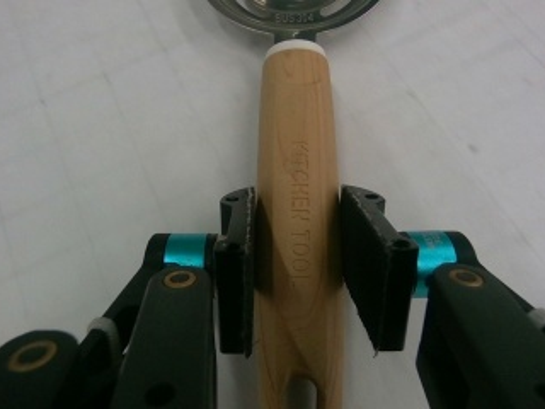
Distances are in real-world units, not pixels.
point x=370, y=106 / point x=540, y=237 distance: 66 millimetres
point x=252, y=229 distance from viewpoint: 79 millimetres
point x=104, y=266 depth estimate: 111 millimetres
camera range to point x=186, y=149: 124 millimetres
depth reading for point x=370, y=106: 129 millimetres
depth reading for point x=395, y=232: 71 millimetres
estimated depth of point x=421, y=190: 119 millimetres
